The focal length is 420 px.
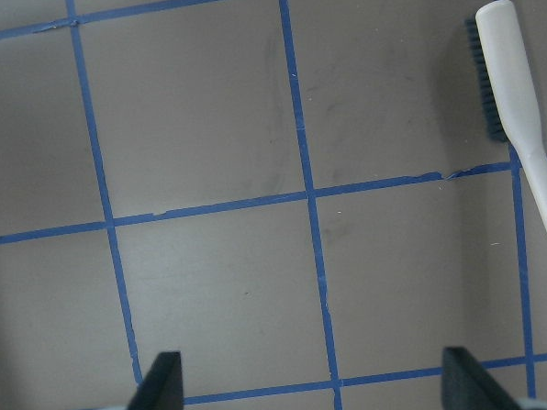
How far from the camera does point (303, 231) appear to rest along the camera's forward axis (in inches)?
20.02

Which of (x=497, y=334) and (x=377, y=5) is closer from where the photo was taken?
(x=377, y=5)

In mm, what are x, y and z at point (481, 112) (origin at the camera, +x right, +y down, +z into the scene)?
(238, -106, 479)

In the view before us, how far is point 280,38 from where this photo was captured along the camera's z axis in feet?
1.579

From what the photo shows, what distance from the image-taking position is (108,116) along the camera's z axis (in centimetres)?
50.3

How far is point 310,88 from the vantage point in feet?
1.597

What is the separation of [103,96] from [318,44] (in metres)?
0.258

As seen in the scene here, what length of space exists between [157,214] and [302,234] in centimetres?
17.7

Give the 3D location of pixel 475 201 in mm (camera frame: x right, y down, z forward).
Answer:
(237, -4, 493)

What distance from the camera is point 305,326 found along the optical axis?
0.523m

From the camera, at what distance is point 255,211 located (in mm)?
508

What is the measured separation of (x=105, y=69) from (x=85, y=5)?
2.95 inches

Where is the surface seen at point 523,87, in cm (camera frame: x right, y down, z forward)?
(25.4, -11.9, 42.4)

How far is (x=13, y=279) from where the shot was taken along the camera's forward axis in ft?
1.756

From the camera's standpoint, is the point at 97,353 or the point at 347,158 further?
the point at 97,353

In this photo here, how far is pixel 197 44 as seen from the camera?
48.7 cm

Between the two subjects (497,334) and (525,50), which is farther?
(497,334)

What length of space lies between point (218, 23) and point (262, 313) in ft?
1.137

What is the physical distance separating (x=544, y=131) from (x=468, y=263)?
0.574ft

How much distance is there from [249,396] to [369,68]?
0.427m

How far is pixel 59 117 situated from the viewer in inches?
19.93
